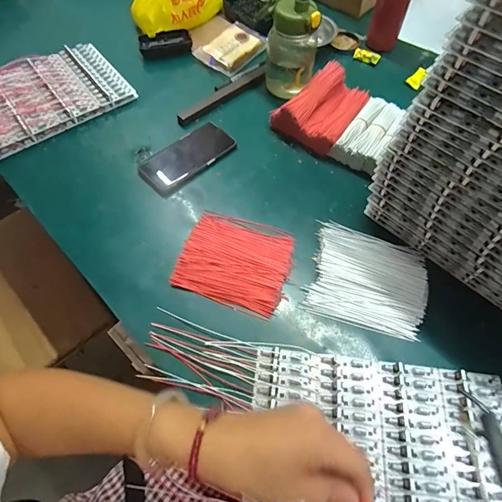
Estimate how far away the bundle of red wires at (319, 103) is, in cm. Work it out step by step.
Endpoints: (275, 132), (343, 67)
True size ≈ 16.7 cm
Size in the image = sqrt((343 - 275)^2 + (132 - 67)^2) = 94 px
Focal length ≈ 350 px
Depth = focal length * true size / size in the image = 350 * 16.7 / 94 = 62.2 cm
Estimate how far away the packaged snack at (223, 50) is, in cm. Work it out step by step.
Endpoints: (190, 31), (246, 65)
True size ≈ 13.5 cm
Size in the image = sqrt((246 - 190)^2 + (65 - 31)^2) = 66 px
Depth = focal length * true size / size in the image = 350 * 13.5 / 66 = 71.6 cm
